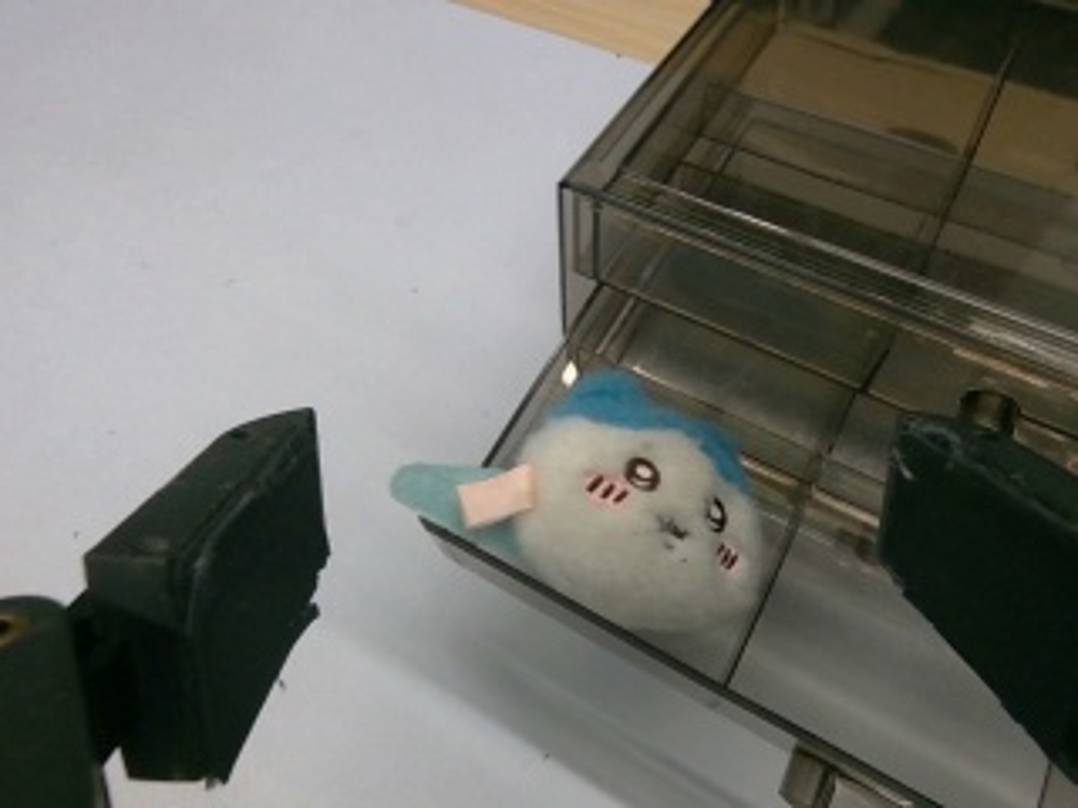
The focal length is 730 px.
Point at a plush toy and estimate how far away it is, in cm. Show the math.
Location: (621, 506)
Endpoints: (550, 583), (652, 404)
Apparent size = sqrt((652 - 550)^2 + (583 - 404)^2) = 206 px
Physical size ≈ 4.7 cm
Depth = focal length * physical size / apparent size = 730 * 4.7 / 206 = 16.7 cm
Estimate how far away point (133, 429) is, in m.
0.261
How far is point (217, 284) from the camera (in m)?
0.295
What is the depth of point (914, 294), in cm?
14.6
